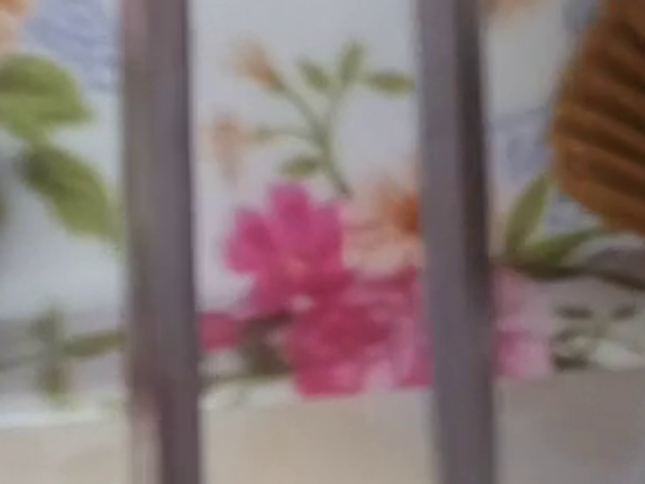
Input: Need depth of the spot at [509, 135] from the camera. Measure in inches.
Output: 5.1 inches
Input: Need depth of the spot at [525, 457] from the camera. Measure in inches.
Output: 5.3 inches
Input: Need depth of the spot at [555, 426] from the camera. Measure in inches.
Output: 5.3 inches
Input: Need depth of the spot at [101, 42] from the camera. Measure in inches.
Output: 5.3 inches
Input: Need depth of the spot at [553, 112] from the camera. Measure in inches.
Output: 4.6 inches
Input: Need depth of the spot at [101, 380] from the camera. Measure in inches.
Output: 5.0 inches
